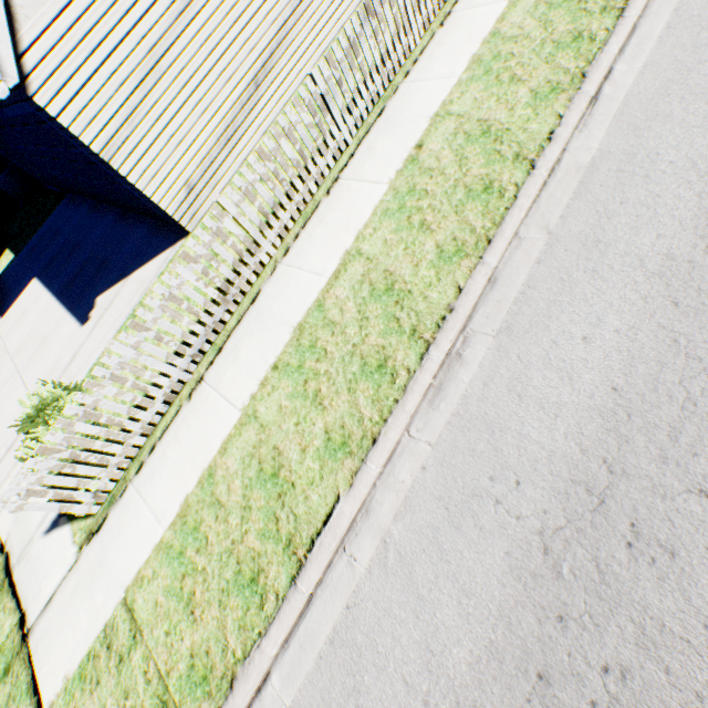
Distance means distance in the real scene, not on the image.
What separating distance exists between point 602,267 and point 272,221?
182 inches

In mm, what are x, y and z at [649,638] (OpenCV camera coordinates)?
(2025, 1949, 2422)

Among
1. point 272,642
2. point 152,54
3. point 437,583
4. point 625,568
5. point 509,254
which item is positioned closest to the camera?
point 625,568

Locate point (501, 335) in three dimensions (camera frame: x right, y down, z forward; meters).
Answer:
(1.57, -0.19, 3.77)

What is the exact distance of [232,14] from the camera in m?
6.90

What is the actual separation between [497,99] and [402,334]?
12.7ft

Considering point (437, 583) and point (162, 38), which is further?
point (162, 38)

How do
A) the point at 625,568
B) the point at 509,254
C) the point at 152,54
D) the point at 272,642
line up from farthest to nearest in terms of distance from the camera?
the point at 152,54, the point at 509,254, the point at 272,642, the point at 625,568

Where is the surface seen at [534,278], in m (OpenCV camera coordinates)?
(1.98, -0.83, 3.87)

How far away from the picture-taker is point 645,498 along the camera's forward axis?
2.73 meters

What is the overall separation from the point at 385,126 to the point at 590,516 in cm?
626

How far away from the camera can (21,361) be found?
9.05 meters

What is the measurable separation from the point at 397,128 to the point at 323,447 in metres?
5.26

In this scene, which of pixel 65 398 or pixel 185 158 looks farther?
pixel 185 158

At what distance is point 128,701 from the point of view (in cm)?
381

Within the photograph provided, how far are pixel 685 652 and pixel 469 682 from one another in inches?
57.8

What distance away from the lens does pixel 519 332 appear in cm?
370

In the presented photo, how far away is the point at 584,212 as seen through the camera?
3922 millimetres

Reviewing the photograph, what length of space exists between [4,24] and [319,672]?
8.57 meters

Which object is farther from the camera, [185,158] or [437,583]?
[185,158]

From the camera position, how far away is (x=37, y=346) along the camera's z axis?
29.5 feet

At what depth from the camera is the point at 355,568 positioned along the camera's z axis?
346 centimetres

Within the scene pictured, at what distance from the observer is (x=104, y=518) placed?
5.16 meters
